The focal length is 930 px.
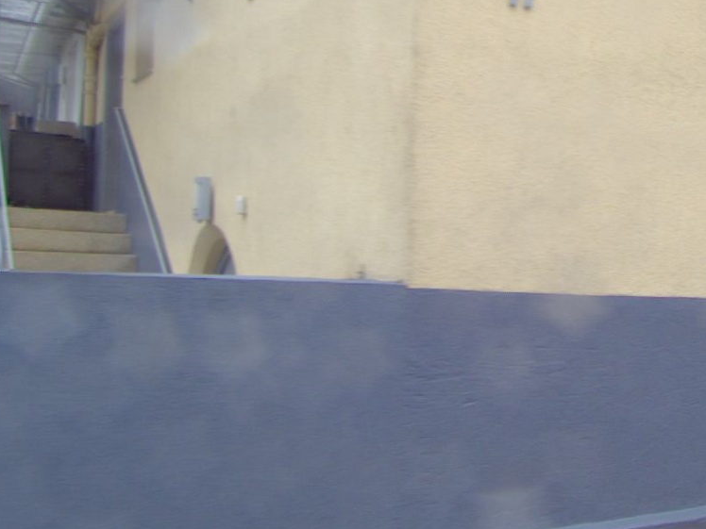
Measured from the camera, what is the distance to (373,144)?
3844 mm

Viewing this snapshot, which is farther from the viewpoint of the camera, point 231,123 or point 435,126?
point 231,123

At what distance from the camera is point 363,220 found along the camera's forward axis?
3882 millimetres

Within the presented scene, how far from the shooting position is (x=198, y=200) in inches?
260

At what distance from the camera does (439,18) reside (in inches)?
144

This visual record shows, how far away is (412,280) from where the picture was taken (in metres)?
3.65

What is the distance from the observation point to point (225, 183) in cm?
619

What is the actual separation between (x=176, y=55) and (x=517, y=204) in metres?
4.43

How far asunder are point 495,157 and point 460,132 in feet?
0.62

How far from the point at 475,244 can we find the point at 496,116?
0.51 metres

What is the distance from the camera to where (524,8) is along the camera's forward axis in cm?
379

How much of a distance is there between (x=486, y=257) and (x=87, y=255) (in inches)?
231

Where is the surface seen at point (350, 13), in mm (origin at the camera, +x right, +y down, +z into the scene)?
(-1, -1060, 4149)

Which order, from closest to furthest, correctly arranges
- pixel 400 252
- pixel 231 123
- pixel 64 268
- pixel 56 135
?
1. pixel 400 252
2. pixel 231 123
3. pixel 64 268
4. pixel 56 135

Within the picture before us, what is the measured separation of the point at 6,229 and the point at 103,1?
2.95 m

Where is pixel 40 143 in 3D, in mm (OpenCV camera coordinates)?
(-3323, -1274, 11045)

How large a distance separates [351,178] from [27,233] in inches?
222

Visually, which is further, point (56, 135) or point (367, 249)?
point (56, 135)

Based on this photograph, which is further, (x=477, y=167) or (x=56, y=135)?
(x=56, y=135)

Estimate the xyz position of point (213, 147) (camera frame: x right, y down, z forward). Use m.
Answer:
(-0.86, -0.72, 6.27)

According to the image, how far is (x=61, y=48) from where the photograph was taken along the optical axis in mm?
13207

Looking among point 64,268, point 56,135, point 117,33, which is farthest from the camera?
point 56,135

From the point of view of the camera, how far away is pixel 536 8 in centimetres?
381
